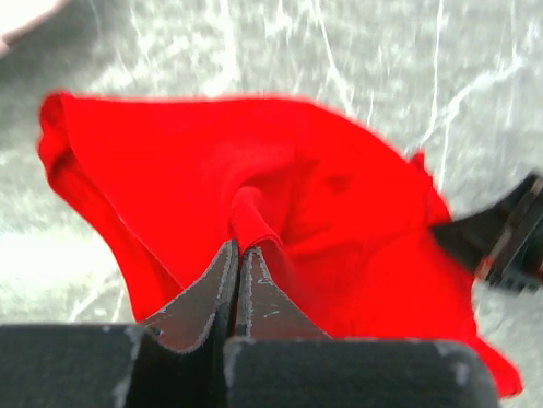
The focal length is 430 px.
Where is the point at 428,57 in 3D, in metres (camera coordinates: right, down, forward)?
(0.185, -0.172, 0.505)

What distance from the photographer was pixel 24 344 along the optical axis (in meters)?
0.03

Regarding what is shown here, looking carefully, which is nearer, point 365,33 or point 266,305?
point 266,305

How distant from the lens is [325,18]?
1.539 feet

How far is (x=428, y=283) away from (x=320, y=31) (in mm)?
285

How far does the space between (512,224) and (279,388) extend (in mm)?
371

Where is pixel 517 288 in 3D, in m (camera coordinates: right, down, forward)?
(0.208, 0.071, 0.364)

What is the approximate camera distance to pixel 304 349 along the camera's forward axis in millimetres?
33

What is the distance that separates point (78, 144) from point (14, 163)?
6.2 cm

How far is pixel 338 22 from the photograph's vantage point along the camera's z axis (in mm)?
473

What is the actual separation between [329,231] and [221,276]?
0.28 m

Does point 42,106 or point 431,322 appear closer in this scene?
point 42,106

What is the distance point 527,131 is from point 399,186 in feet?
0.75

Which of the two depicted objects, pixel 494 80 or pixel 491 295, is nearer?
pixel 491 295

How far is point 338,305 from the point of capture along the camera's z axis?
375mm

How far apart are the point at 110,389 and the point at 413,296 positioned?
0.41 metres

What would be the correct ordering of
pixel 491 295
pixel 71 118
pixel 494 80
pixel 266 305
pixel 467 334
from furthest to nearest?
1. pixel 494 80
2. pixel 491 295
3. pixel 467 334
4. pixel 71 118
5. pixel 266 305

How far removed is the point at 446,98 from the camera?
0.50 meters

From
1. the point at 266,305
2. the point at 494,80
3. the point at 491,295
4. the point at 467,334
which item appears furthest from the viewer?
the point at 494,80

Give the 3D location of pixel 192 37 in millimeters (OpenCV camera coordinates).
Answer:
(-76, -160, 410)

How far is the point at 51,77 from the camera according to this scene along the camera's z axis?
1.172 feet

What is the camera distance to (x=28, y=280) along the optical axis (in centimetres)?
31.5

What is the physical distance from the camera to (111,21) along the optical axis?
1.269 ft
